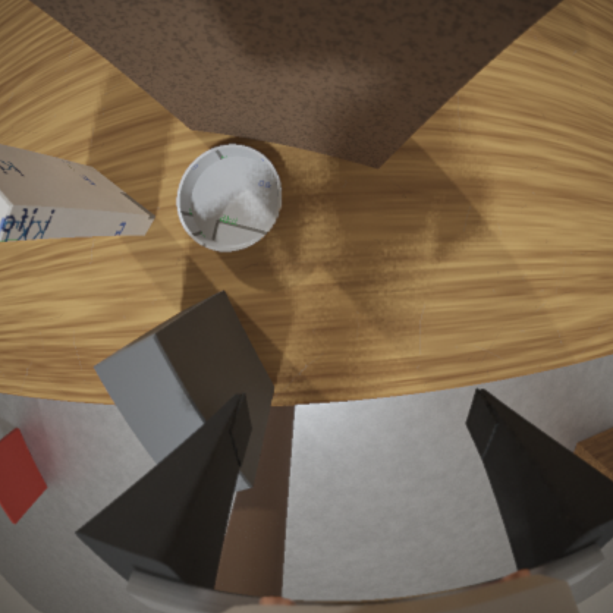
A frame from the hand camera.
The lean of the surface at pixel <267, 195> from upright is 90 deg.
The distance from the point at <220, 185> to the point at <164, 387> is 11.1 cm.
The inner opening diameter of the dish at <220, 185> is 5.1 cm.
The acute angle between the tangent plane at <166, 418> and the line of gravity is 90 deg.
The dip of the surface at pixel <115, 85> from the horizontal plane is 0 deg.
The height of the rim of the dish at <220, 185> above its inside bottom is 1.3 cm.
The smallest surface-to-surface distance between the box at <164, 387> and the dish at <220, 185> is 2.2 cm.
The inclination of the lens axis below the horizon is 78 deg.
